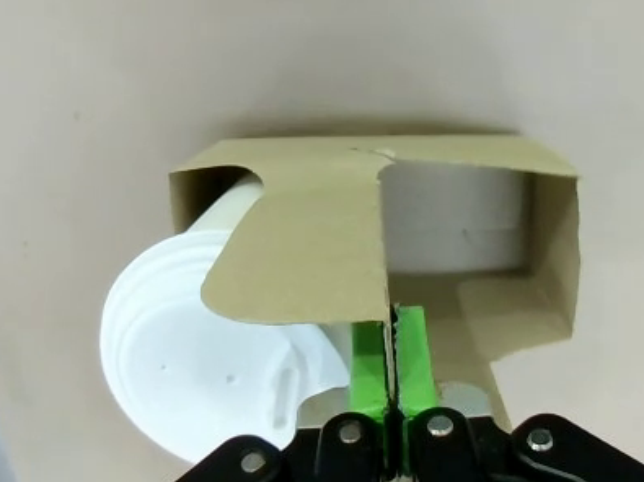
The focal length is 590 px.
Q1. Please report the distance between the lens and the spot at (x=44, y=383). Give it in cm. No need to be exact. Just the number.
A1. 40

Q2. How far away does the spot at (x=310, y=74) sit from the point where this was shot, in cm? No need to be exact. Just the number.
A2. 33

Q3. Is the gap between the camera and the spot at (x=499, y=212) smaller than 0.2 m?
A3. nope

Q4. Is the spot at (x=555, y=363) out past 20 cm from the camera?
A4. yep

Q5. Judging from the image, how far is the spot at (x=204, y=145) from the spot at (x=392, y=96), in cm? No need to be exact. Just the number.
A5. 11

